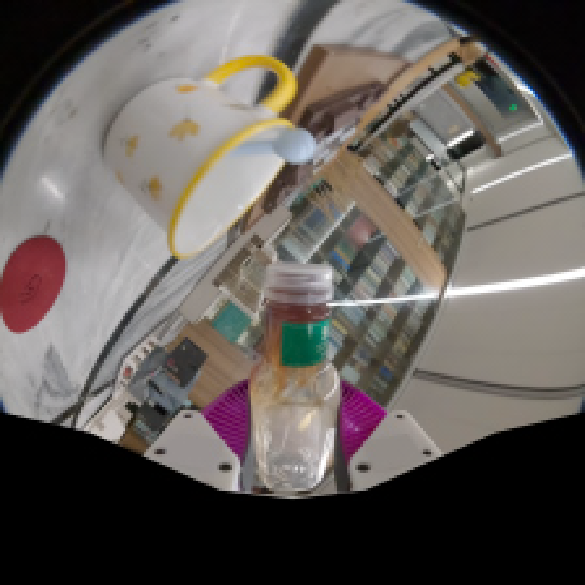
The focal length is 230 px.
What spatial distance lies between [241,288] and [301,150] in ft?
2.50

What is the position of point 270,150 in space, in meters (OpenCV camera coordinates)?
(-0.013, -0.079, 0.110)

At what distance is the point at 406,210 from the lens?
3.13 m

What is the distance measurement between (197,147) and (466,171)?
292.83 inches

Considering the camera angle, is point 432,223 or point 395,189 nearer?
point 395,189

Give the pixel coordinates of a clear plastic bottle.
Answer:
(296, 393)

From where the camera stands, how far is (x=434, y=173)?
3.61 m

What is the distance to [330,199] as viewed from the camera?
2699 mm

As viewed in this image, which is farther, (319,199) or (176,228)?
(319,199)

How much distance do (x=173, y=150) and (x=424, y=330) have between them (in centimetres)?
367.0

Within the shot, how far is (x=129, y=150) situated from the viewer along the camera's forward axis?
7.2 cm

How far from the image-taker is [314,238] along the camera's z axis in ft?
8.51

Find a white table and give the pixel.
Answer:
(92, 236)

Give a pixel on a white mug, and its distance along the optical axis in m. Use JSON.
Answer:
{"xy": [178, 137], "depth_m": 0.070}

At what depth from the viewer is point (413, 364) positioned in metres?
2.84

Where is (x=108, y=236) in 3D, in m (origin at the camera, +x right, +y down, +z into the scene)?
(-0.171, -0.051, 0.153)

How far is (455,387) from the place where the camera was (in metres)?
2.02

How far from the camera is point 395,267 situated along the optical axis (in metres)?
2.92

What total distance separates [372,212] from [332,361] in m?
2.02

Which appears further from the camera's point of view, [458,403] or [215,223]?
[458,403]
